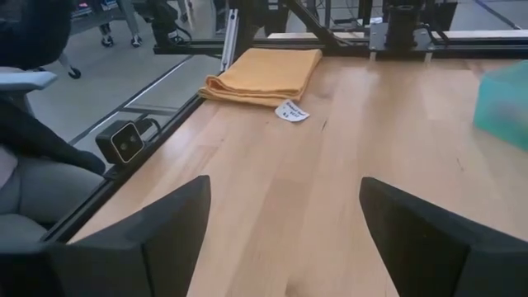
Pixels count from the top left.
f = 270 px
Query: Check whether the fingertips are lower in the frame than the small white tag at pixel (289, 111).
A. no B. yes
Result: B
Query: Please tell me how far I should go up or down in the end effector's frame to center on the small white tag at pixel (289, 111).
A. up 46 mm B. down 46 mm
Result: B
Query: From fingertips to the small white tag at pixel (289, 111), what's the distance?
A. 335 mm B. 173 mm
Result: A
